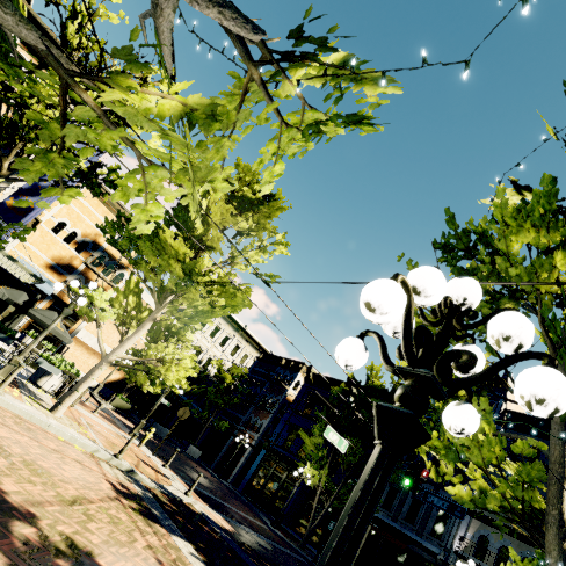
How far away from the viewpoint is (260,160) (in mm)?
2505

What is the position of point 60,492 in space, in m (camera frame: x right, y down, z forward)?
(-3.87, 3.68, 6.51)

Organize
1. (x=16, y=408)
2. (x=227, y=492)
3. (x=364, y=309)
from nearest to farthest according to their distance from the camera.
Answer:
(x=364, y=309)
(x=16, y=408)
(x=227, y=492)

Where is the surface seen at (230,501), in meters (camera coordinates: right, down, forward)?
(-2.88, 12.09, 19.93)

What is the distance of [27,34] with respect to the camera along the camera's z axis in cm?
128

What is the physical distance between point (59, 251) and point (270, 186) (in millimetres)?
30941

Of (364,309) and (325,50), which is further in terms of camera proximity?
(364,309)

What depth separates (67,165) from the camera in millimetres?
1904

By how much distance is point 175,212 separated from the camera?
41.1 feet

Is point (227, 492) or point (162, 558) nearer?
point (162, 558)

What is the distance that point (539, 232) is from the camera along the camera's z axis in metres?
3.91

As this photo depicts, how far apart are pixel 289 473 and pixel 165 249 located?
21657mm

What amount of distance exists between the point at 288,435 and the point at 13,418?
23526 millimetres

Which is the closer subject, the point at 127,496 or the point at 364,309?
the point at 364,309

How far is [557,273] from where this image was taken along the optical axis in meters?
3.87

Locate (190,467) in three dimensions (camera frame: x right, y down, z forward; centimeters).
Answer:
(-580, 1176, 2317)

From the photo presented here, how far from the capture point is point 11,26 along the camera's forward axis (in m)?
1.23

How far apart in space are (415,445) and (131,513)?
26.5 feet

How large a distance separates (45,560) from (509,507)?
5.40 meters

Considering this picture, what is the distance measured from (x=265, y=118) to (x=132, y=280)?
12.0 metres

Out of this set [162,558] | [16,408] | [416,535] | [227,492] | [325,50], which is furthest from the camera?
[227,492]

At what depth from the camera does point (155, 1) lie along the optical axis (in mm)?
1315

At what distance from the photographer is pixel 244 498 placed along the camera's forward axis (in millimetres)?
25081
